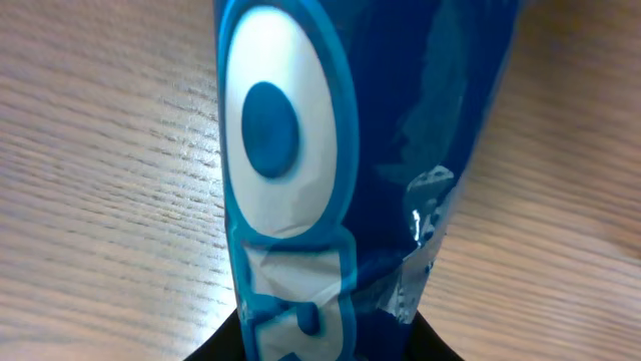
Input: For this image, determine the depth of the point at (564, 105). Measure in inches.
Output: 3.5 in
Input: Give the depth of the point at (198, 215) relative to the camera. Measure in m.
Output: 0.104 m
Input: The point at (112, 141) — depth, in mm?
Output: 93 mm
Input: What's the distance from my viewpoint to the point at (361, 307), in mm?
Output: 61 mm
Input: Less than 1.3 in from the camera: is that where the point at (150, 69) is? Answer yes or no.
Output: no
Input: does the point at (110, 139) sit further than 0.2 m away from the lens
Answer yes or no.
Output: no
